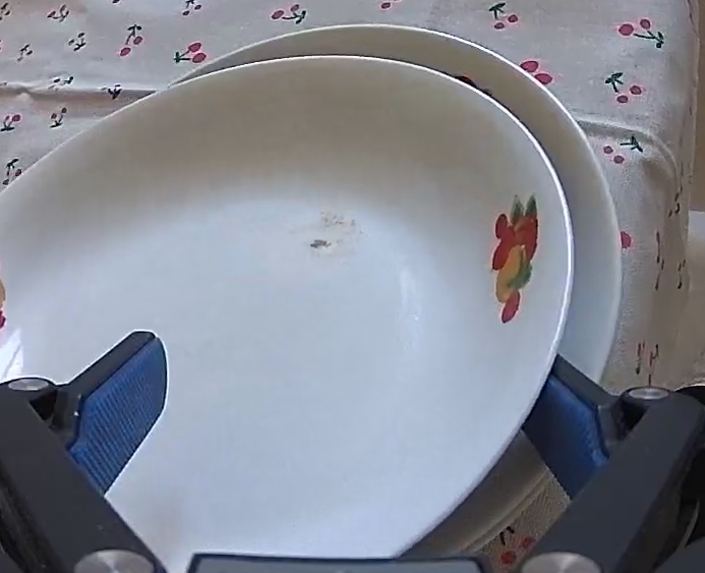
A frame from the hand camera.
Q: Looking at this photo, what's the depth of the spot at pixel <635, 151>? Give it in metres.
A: 0.229 metres
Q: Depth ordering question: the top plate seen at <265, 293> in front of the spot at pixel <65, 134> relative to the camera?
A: Yes
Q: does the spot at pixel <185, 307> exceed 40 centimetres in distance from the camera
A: No
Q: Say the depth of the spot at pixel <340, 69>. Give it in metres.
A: 0.188 metres
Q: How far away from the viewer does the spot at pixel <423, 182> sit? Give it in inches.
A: 6.9 inches
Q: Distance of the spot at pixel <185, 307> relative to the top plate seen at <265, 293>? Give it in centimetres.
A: 2.0 centimetres
